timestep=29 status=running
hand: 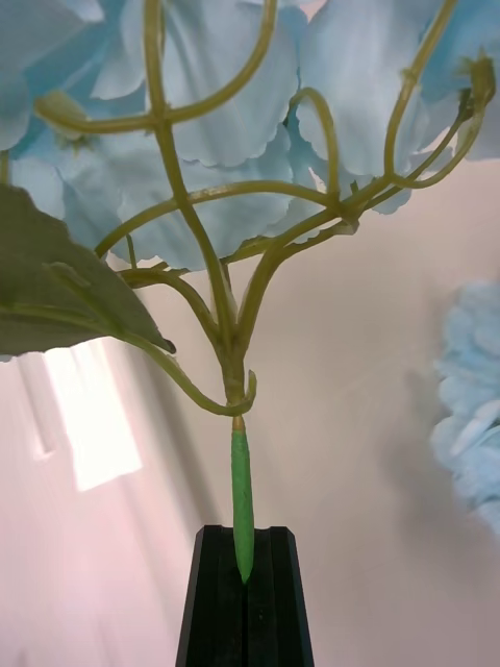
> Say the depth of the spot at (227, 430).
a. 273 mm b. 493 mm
a. 273 mm
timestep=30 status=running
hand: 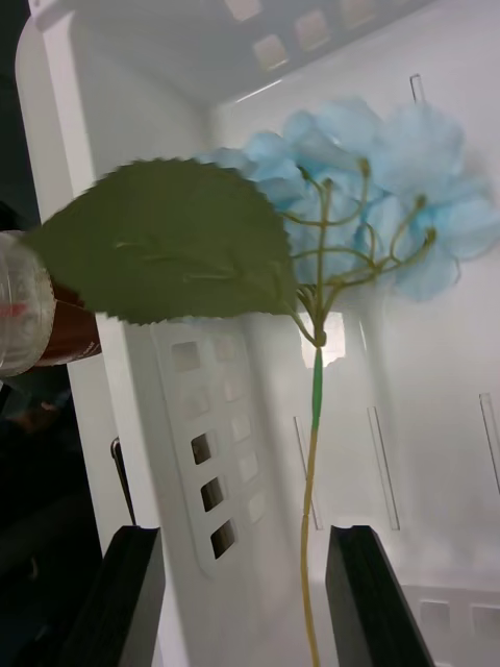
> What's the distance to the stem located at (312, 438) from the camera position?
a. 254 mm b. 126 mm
a. 254 mm
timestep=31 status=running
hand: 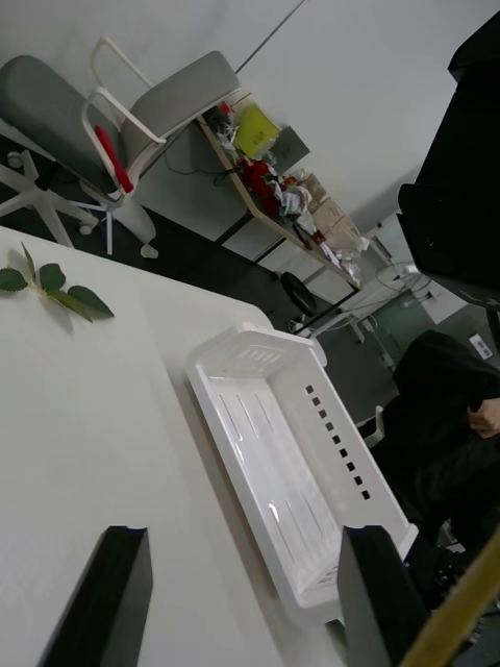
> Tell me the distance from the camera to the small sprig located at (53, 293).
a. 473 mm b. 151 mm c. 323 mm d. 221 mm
a. 473 mm
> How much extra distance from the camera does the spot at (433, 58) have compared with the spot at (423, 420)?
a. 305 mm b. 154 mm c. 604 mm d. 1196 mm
d. 1196 mm
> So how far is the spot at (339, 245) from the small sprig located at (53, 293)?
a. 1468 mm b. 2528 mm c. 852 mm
b. 2528 mm
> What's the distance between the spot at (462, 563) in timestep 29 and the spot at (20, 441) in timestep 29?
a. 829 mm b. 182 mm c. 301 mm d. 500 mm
c. 301 mm
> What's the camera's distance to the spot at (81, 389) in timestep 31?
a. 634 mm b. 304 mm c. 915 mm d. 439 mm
d. 439 mm
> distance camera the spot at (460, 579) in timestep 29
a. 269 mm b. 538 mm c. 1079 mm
a. 269 mm
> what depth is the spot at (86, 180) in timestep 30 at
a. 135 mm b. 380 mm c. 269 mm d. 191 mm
d. 191 mm
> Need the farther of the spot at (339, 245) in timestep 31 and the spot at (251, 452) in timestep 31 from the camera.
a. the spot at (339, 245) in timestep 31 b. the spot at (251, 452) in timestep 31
a. the spot at (339, 245) in timestep 31
